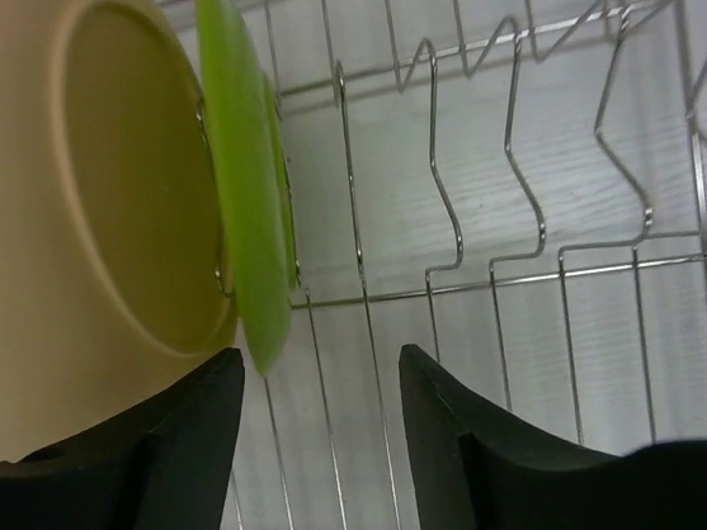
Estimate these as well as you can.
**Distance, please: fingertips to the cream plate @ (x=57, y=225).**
7.7 centimeters

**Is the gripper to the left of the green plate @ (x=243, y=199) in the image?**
no

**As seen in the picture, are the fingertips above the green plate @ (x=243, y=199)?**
no

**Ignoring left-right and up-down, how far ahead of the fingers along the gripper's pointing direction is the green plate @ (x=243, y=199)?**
3.9 centimeters

